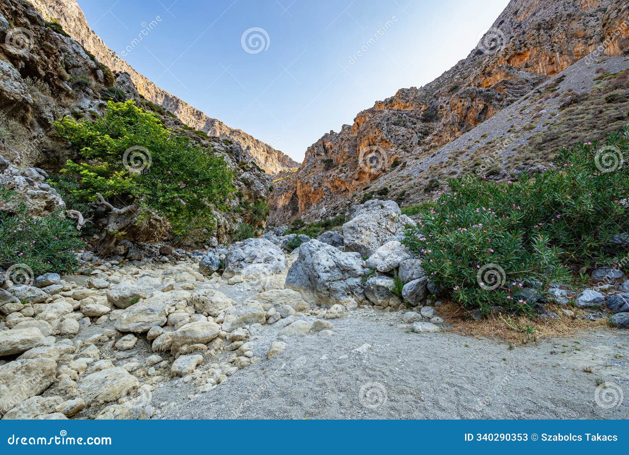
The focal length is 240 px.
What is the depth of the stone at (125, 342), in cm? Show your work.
Edge pixels: (117, 349), (134, 335)
Physical span ≈ 33.5 cm
Span in pixels = √((134 - 117)² + (349 - 335)²) = 22 px
Depth = focal length × physical span / span in pixels = 240 × 33.5 / 22 = 365.5 cm
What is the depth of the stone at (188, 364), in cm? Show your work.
Edge pixels: (171, 365), (200, 363)
Physical span ≈ 35.4 cm
Span in pixels = √((200 - 171)² + (365 - 363)²) = 29 px
Depth = focal length × physical span / span in pixels = 240 × 35.4 / 29 = 293.0 cm
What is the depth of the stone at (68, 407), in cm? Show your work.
Edge pixels: (57, 412), (80, 398)
Physical span ≈ 24.8 cm
Span in pixels = √((80 - 57)² + (412 - 398)²) = 27 px
Depth = focal length × physical span / span in pixels = 240 × 24.8 / 27 = 220.4 cm
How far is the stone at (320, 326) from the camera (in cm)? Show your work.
Edge pixels: (311, 326), (333, 326)
Physical span ≈ 35.8 cm
Span in pixels = 333 - 311 = 22 px
Depth = focal length × physical span / span in pixels = 240 × 35.8 / 22 = 390.5 cm
